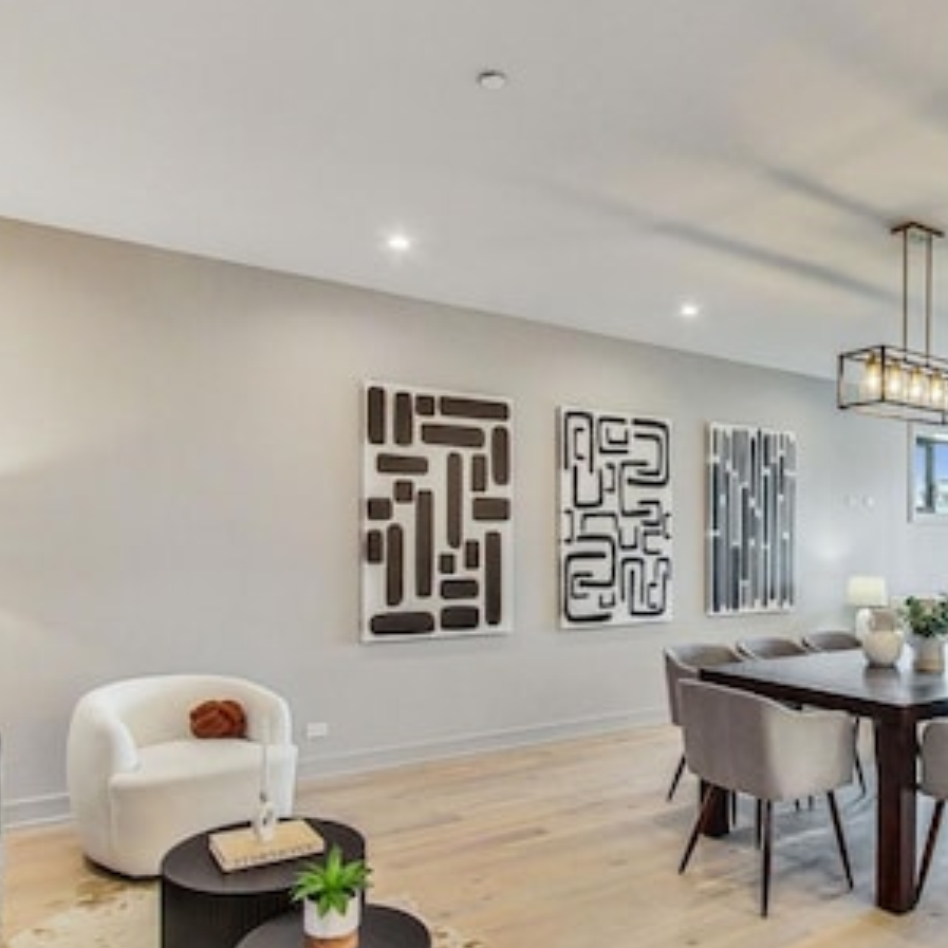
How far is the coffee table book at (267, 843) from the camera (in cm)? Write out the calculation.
Edges: (211, 855), (319, 833)
Actual span: about 32.9 cm
Apparent span = sqrt((319 - 211)^2 + (855 - 833)^2) = 110 px
Focal length: about 880 px
Distance = focal length * actual span / apparent span = 880 * 32.9 / 110 = 263.2 cm
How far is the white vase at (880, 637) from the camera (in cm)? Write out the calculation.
Edges: (880, 606), (880, 668)
Actual span: about 29.9 cm
Apparent span = 668 - 606 = 62 px
Distance = focal length * actual span / apparent span = 880 * 29.9 / 62 = 424.4 cm
